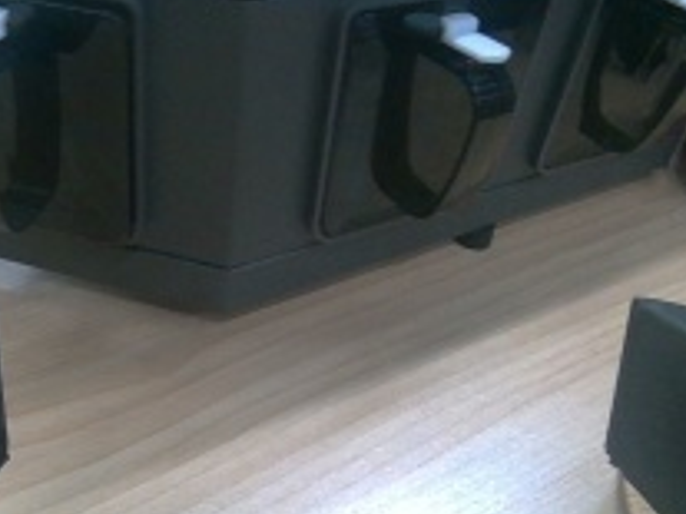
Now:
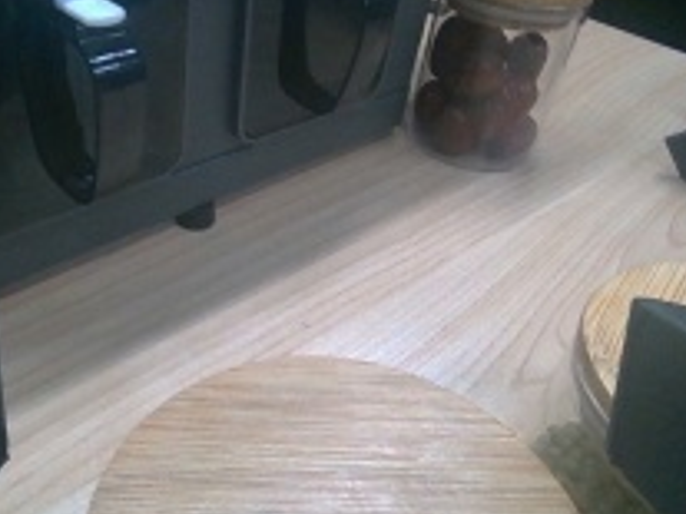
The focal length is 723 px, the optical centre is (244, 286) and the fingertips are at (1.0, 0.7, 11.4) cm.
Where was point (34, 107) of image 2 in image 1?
[380, 127]
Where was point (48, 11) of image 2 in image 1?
[428, 45]
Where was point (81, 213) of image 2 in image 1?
[405, 224]
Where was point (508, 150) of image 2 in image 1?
out of view
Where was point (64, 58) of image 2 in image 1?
[415, 85]
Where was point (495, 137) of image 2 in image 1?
out of view
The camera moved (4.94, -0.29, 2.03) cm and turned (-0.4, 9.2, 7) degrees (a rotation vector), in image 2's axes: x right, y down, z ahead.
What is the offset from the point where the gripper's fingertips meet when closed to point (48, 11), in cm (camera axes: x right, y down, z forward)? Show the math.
In image 1: (428, 45)
Lens distortion: small
Without the rotation = (428, 45) rotated by (0.4, -9.2, -7) degrees = (279, 32)
Shift in x = 279 - 48 = 231 px
Pixels from centre = 279 - 244 = 35 px
Depth = (focal length × move right - pixels from centre × move ahead) / shift = (723 × 4.94 - 35 × 2.03) / 231 = (3571.62 - 71.05) / 231 = 3500.57 / 231 = 15.2 cm
Right of the camera = (x - centre x) × depth / focal length = (48 - 244) × 15.2 / 723 = -4.1 cm
Down from the camera = (y - centre y) × depth / focal length = (11 - 286) × 15.2 / 723 = -5.8 cm
Offset = (right, down, depth) - fingertips = (-4.1, -5.8, 15.2) - (1.0, 0.7, 11.4) = (-5.1, -6.5, 3.8) cm
Between the fingers? no
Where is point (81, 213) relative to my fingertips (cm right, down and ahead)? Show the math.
In image 1: (405, 224)
Lens distortion: small
Without the rotation = (405, 224) rotated by (0.4, -9.2, -7) degrees = (278, 209)
Shift in x = 278 - 81 = 197 px
Pixels from centre = 278 - 244 = 34 px
Depth = (focal length × move right - pixels from centre × move ahead) / shift = (723 × 4.94 - 34 × 2.03) / 197 = (3571.62 - 69.02) / 197 = 3502.6 / 197 = 17.8 cm
Right of the camera = (x - centre x) × depth / focal length = (81 - 244) × 17.8 / 723 = -4.0 cm
Down from the camera = (y - centre y) × depth / focal length = (213 - 286) × 17.8 / 723 = -1.8 cm
Offset = (right, down, depth) - fingertips = (-4.0, -1.8, 17.8) - (1.0, 0.7, 11.4) = (-5.0, -2.5, 6.4) cm
Between the fingers? no
